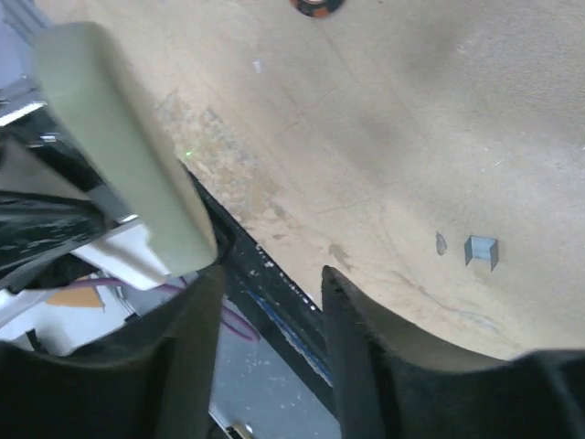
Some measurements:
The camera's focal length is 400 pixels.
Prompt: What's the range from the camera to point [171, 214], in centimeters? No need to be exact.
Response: ~13 cm

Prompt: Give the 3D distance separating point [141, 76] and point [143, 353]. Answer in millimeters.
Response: ~317 mm

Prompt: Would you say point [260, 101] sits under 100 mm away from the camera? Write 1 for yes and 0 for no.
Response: 0

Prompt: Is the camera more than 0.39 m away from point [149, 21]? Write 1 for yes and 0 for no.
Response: 0

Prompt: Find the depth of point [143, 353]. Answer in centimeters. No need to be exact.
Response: ~7 cm

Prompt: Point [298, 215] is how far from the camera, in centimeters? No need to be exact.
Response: ~29 cm

